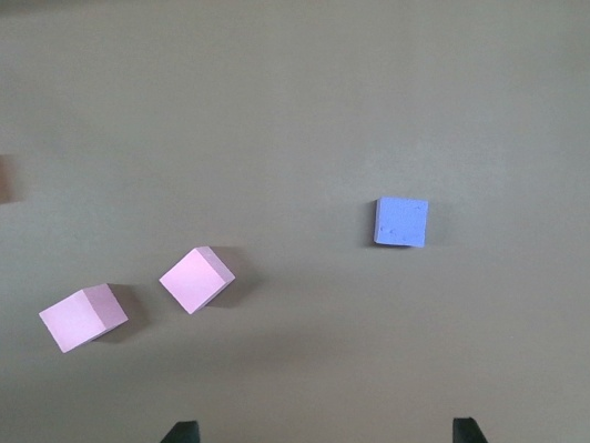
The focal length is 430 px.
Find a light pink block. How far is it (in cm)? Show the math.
Position in the image: (91, 311)
Edges: (72, 296), (95, 337)
Apparent span = √((95 − 72)² + (337 − 296)²) = 47 px
Real span ≈ 6.0 cm
Depth = focal length × real span ÷ apparent span = 430 × 6.0 ÷ 47 = 54.9 cm
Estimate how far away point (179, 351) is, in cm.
60.6
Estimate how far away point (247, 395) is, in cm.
61.6
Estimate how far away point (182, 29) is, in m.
0.565
